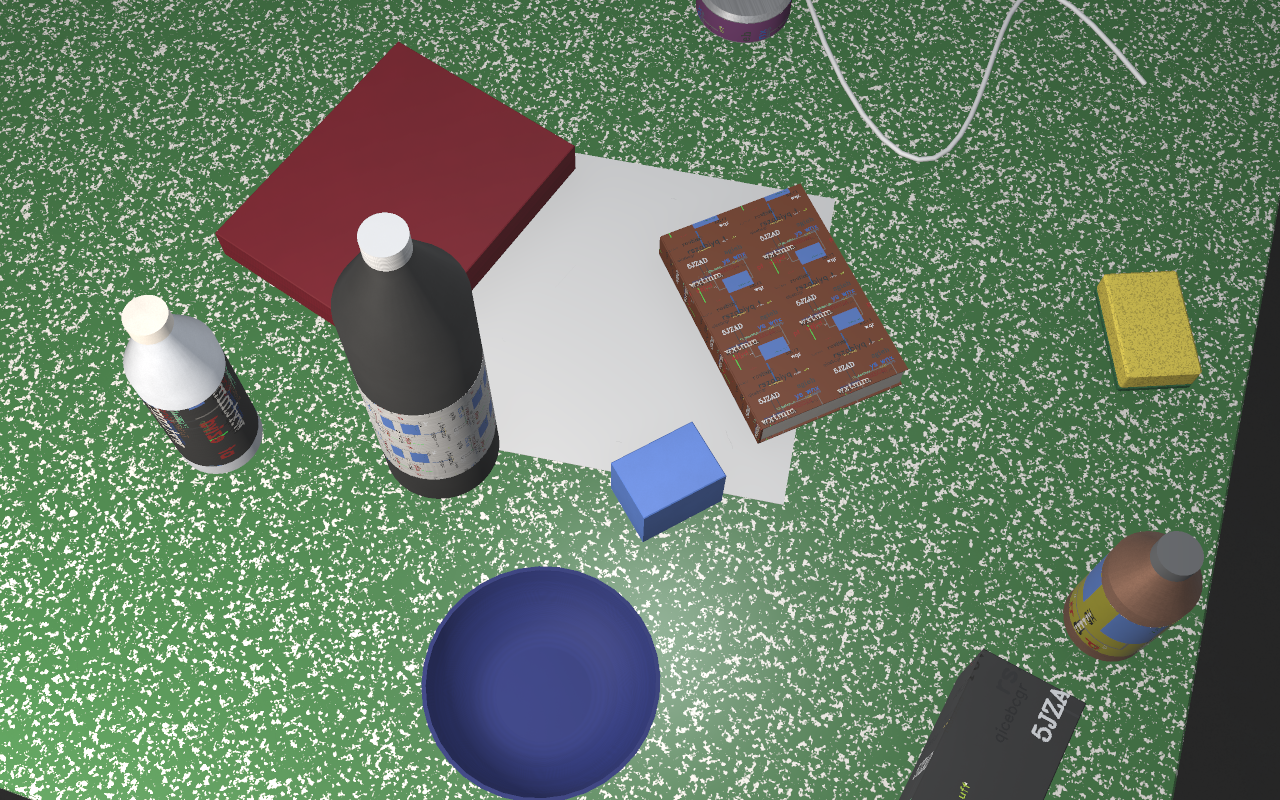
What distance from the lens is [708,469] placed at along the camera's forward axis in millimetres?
1044

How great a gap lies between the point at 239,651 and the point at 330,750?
0.101 meters

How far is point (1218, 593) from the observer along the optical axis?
179.9 centimetres

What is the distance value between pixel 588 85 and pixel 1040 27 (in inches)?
16.13

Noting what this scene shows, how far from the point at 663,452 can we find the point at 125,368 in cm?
37.9

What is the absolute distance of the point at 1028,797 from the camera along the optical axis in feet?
3.031

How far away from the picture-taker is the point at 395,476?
42.76 inches

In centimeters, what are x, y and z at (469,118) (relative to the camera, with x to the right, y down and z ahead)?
(-14.2, -23.4, 119.2)

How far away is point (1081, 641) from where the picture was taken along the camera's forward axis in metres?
1.037

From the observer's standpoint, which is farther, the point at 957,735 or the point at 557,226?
the point at 557,226

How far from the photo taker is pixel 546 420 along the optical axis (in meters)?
1.116

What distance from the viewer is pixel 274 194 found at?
115.8cm

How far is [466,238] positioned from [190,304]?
0.230 m

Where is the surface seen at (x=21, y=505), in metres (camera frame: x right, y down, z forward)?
(-0.466, 0.079, 1.080)

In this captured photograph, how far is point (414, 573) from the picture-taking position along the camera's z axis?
1063 mm

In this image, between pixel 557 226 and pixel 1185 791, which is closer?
pixel 557 226

